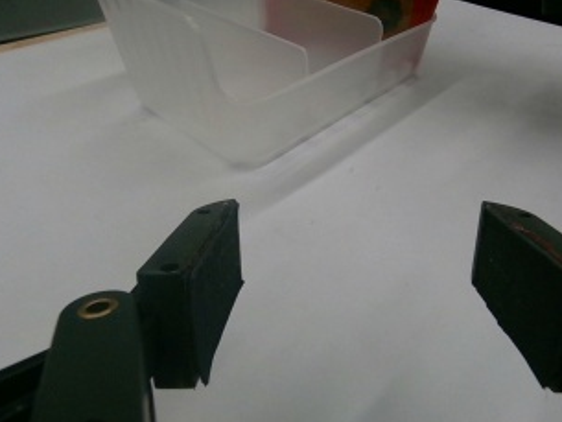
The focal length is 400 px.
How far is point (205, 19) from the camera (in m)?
0.275
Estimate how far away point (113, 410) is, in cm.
4.7
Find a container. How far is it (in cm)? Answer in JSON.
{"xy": [255, 61], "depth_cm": 26.5}
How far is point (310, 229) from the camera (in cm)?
21.6
